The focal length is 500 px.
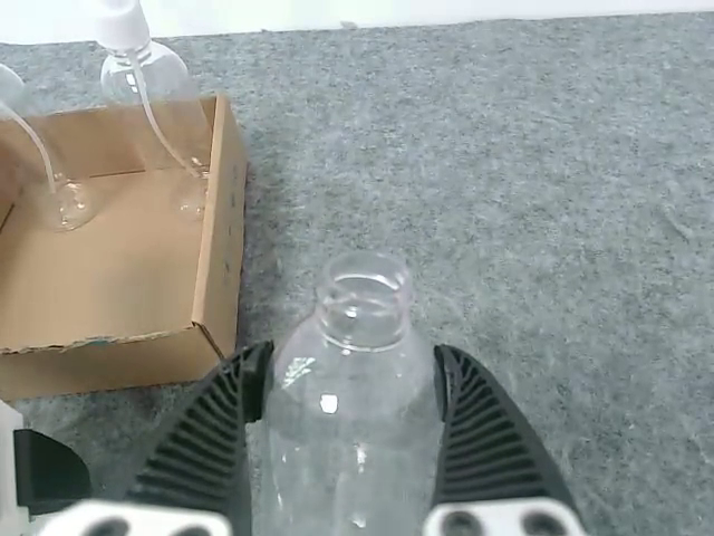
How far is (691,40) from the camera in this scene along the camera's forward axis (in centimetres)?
46.3

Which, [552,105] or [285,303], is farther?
[552,105]

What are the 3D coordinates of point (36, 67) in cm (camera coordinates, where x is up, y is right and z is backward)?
(20.0, -33.0, -50.0)

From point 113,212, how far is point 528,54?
0.39 m

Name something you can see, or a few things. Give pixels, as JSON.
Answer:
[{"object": "open bottle", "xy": [355, 437]}]

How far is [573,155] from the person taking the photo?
0.40 metres

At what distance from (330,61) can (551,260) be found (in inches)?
11.15

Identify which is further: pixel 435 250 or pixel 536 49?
pixel 536 49

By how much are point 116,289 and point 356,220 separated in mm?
173

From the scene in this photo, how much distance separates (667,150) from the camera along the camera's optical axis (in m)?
0.40

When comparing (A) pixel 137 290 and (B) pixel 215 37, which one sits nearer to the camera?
(A) pixel 137 290

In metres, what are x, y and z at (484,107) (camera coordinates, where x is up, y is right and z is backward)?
(0.141, 0.103, -0.441)

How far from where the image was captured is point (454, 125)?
1.412 ft

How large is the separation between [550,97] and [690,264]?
0.625ft

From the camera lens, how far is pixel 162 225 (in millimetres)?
378

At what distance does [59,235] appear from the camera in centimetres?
37.9

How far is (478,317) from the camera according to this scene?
318 mm

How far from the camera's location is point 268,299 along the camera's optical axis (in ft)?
1.09
